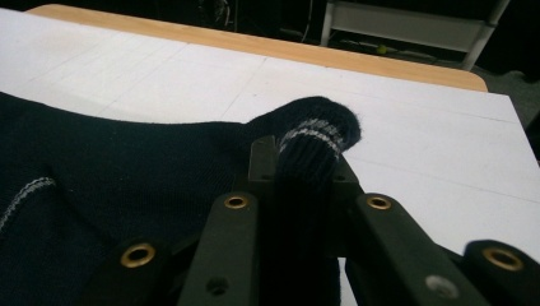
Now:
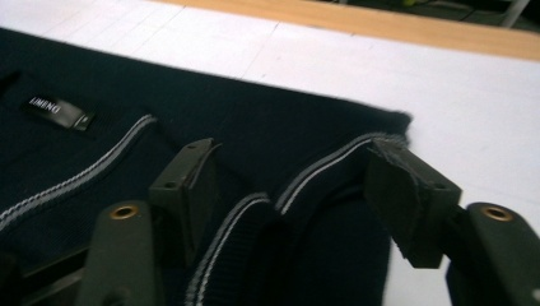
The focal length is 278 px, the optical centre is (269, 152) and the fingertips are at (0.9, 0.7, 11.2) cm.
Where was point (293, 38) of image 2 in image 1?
[279, 69]
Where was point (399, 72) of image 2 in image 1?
[362, 94]
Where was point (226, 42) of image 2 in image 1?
[223, 70]
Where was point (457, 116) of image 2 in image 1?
[406, 125]
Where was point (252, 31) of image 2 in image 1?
[245, 62]
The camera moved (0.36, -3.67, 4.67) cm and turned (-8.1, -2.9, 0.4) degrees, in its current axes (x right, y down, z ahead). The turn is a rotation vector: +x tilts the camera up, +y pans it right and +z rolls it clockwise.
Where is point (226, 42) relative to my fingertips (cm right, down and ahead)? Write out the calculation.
Same point in image 1: (223, 70)
Lens distortion: small
Without the rotation = (223, 70) rotated by (8.1, 2.9, -0.4) degrees = (235, 26)
Disparity in y = 26 - 42 = -16 px
Pixels from centre = 26 - 152 = -126 px
Depth = (focal length · move down - pixels from centre · move ahead) / disparity = (278 · (-3.67) - (-126) · 4.67) / (-16) = (-1020.26 - (-588.42)) / (-16) = -431.84 / (-16) = 27.0 cm
Right of the camera = (x - centre x) · depth / focal length = (226 - 269) · 27.0 / 278 = -4.2 cm
Down from the camera = (y - centre y) · depth / focal length = (42 - 152) · 27.0 / 278 = -10.7 cm
From the fingertips = (right, down, depth) - fingertips = (-4.2, -10.7, 27.0) - (0.9, 0.7, 11.2) = (-5.1, -11.4, 15.8) cm
If I closed now, would that point be between the fingertips? no
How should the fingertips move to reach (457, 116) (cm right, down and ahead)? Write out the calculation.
Same point in image 1: (406, 125)
Lens distortion: small
Without the rotation = (406, 125) rotated by (8.1, 2.9, -0.4) degrees = (427, 82)
Disparity in y = 82 - 116 = -34 px
Pixels from centre = 82 - 152 = -70 px
Depth = (focal length · move down - pixels from centre · move ahead) / disparity = (278 · (-3.67) - (-70) · 4.67) / (-34) = (-1020.26 - (-326.9)) / (-34) = -693.36 / (-34) = 20.4 cm
Right of the camera ≈ 14.0 cm
Down from the camera ≈ -2.7 cm
From the fingertips = (right, down, depth) - fingertips = (14.0, -2.7, 20.4) - (0.9, 0.7, 11.2) = (13.1, -3.4, 9.2) cm
If I closed now, would that point be between the fingertips? no
